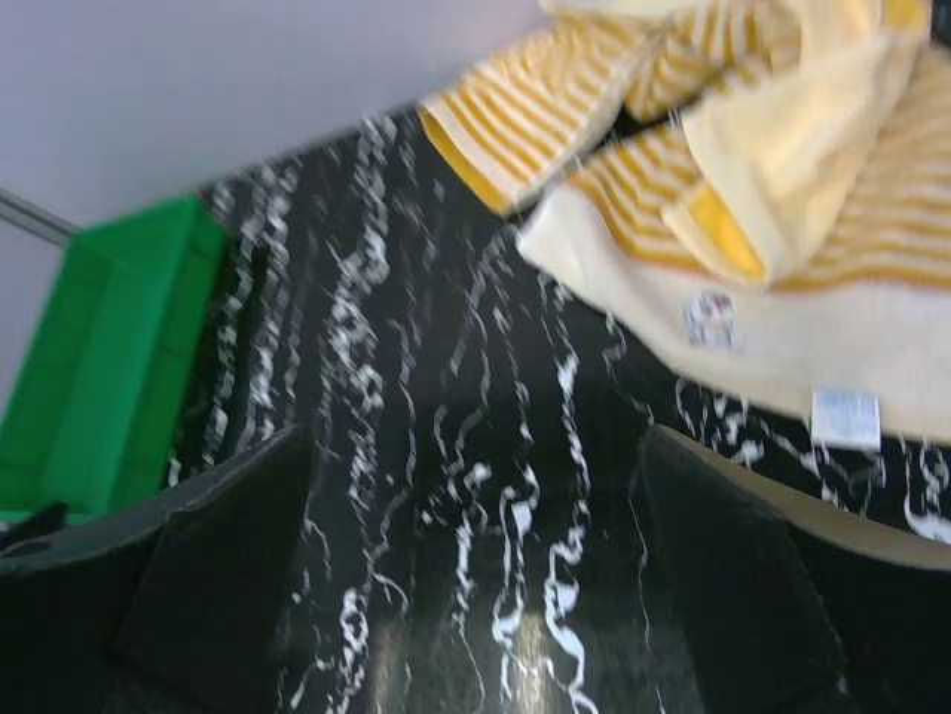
Q1. If the end effector travels 10 centimetres straight along where it's pointed, does it stop short of the orange-and-cream striped cloth towel @ [800, 185]? True or false?
A1. True

Q2. fingertips to the small white label @ [847, 423] under 60 centimetres? True or false?
A2. True

Q3. How far is the orange-and-cream striped cloth towel @ [800, 185] displaced sideways from the gripper fingers? A rough figure will do.
A3. Right by 21 centimetres

